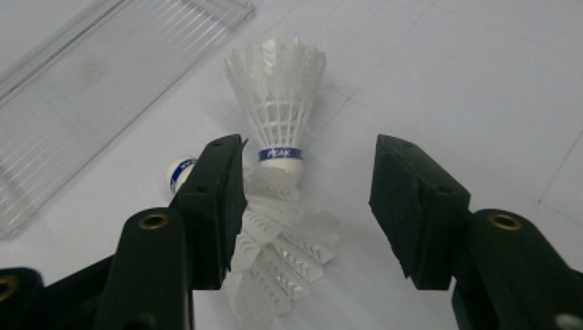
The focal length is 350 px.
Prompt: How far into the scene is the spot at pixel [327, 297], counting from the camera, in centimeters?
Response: 17.9 cm

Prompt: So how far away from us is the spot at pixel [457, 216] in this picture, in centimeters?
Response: 7.4 cm

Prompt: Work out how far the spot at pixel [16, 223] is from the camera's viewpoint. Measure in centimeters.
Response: 22.7 cm

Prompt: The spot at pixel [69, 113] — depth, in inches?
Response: 10.4 in

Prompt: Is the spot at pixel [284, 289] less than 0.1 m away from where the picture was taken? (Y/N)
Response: N

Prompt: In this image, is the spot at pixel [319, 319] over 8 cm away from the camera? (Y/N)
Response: Y

